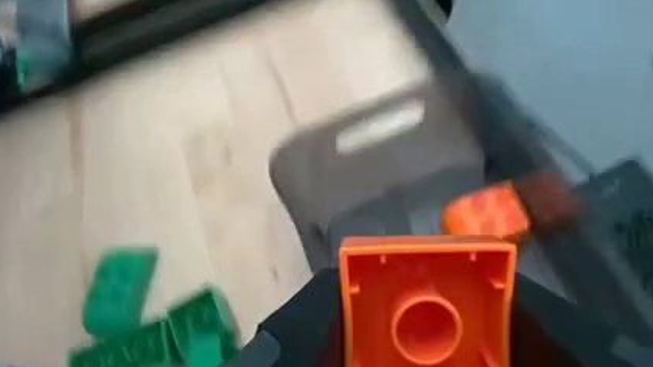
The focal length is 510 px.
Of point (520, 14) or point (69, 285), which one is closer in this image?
point (69, 285)

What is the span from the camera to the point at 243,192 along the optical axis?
37.9 cm

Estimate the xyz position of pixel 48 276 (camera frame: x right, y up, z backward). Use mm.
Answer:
(-201, -68, -384)

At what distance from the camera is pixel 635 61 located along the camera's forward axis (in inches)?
51.68

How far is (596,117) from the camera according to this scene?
1256 mm

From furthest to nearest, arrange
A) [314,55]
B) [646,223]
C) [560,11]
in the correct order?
[560,11]
[646,223]
[314,55]

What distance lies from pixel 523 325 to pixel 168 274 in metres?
0.311

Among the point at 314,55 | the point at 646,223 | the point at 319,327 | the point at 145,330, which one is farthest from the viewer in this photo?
the point at 646,223

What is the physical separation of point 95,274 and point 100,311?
0.030 m

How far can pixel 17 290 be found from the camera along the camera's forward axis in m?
0.385

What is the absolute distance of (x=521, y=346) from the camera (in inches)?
3.29

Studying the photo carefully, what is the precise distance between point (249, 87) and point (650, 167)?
43.81 inches

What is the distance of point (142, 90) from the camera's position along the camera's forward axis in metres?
0.467

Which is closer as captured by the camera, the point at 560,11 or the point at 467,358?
the point at 467,358

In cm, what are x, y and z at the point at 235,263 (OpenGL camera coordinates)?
(-6.1, -5.5, -34.8)

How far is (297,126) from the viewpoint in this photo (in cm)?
39.8

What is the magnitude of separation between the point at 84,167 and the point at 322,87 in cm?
20.6

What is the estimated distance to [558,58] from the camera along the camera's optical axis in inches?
54.47

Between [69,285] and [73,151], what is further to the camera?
[73,151]

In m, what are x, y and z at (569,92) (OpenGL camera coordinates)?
(0.664, 0.249, -1.316)

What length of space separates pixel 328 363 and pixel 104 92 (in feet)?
1.529

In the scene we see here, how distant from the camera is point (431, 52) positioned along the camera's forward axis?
398 mm

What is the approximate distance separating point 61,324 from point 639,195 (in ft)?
1.955
